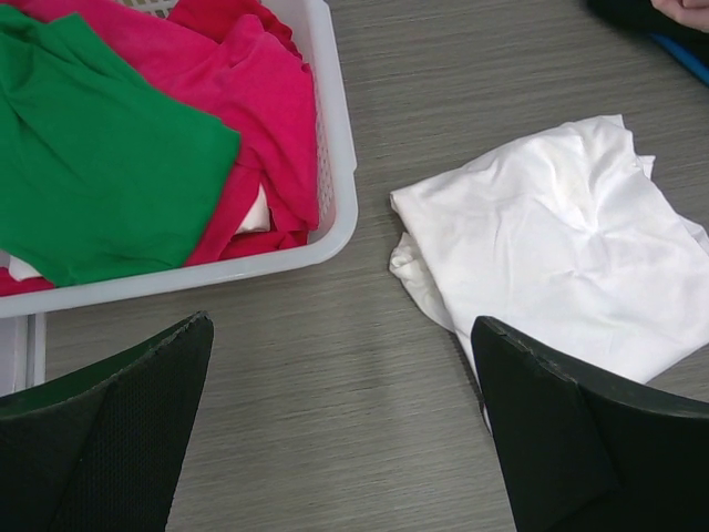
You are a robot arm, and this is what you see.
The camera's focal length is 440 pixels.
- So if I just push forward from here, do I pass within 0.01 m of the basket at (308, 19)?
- No
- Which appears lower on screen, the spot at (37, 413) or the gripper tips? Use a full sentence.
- In the frame, the spot at (37, 413) appears lower than the gripper tips.
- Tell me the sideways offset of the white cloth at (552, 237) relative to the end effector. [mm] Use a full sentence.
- The lateral move that lines the hand up with the white cloth at (552, 237) is 164 mm to the right.
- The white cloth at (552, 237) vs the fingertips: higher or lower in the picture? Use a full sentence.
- The white cloth at (552, 237) is higher in the picture.
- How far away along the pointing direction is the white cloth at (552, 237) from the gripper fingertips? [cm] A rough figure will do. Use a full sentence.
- Along the gripper's pointing direction, the white cloth at (552, 237) lies ahead of the fingertips by 16 cm.
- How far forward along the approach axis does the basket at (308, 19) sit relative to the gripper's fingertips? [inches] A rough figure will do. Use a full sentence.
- The forward distance from the fingertips along the tool axis to the basket at (308, 19) is 11 in.
